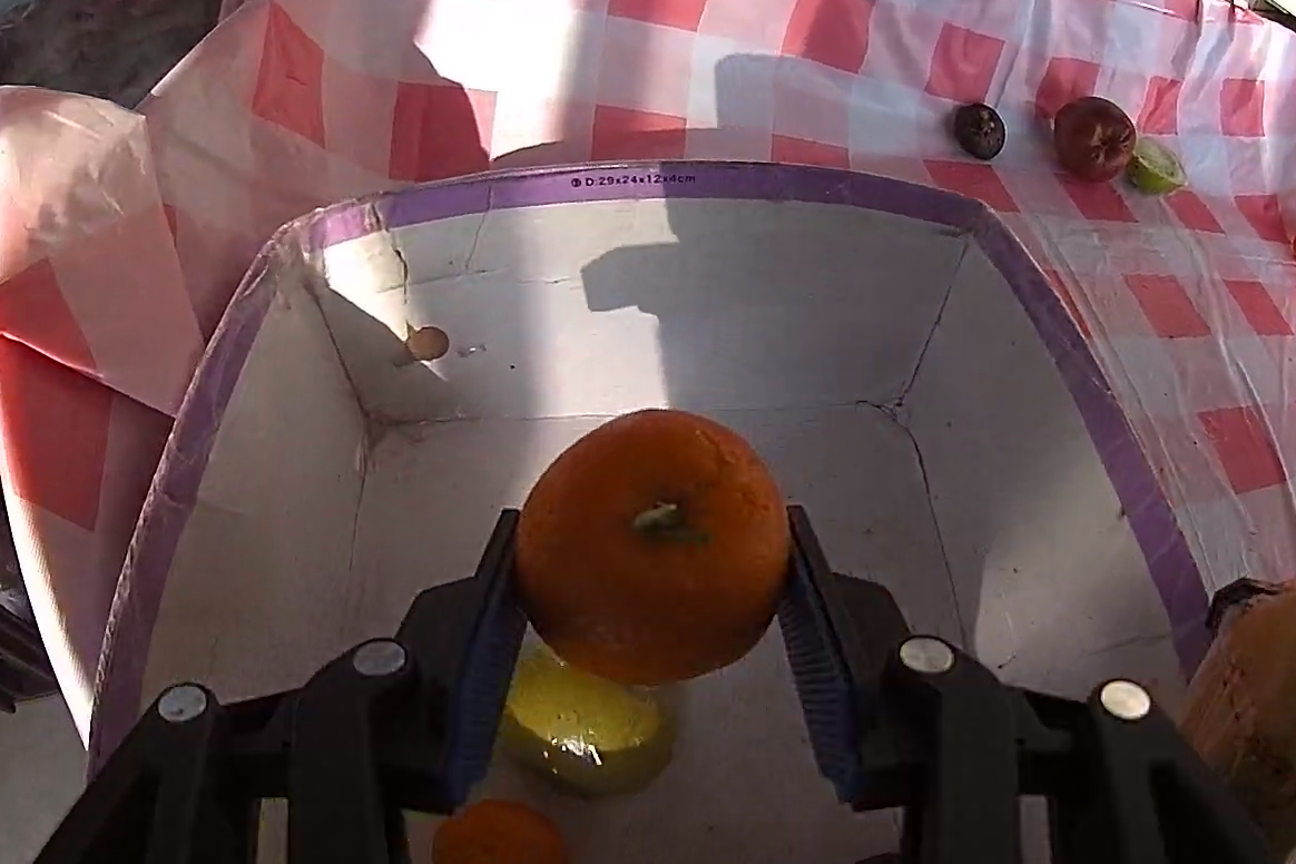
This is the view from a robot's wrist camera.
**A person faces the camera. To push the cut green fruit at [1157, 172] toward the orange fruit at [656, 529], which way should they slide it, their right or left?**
right

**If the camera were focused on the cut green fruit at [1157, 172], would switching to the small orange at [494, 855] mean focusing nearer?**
yes

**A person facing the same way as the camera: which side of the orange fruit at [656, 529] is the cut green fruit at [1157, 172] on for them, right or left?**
right

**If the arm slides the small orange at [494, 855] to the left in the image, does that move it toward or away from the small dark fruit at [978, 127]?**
away from

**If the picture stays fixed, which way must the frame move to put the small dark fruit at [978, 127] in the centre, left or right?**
right

